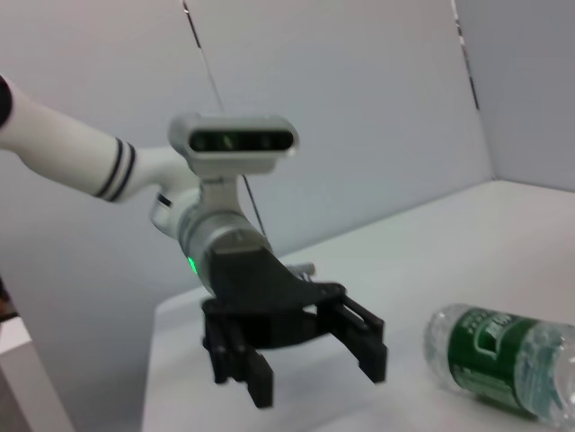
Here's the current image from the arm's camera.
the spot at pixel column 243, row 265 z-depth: 385 millimetres.
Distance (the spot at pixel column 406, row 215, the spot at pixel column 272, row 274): 553 millimetres.
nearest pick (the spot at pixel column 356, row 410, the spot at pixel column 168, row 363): The spot at pixel column 356, row 410.
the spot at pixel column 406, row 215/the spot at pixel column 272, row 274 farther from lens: The spot at pixel column 406, row 215.
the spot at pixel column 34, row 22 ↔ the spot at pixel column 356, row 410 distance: 657 millimetres.
